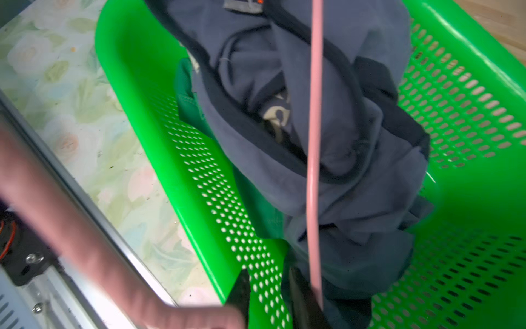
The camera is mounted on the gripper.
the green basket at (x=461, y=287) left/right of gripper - Right.
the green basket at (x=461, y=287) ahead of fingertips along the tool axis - 1 inch.
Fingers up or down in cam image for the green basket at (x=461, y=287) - Down.
